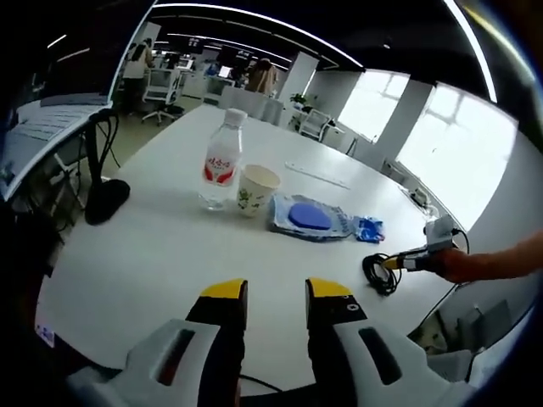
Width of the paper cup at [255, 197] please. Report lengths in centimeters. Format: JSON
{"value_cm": 6.1}
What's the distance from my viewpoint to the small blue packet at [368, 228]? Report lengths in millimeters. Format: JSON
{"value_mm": 468}
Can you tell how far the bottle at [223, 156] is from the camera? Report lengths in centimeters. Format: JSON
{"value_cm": 24.4}
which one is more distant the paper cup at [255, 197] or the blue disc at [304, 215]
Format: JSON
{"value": "blue disc"}
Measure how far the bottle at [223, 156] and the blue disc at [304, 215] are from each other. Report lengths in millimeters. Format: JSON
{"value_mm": 214}
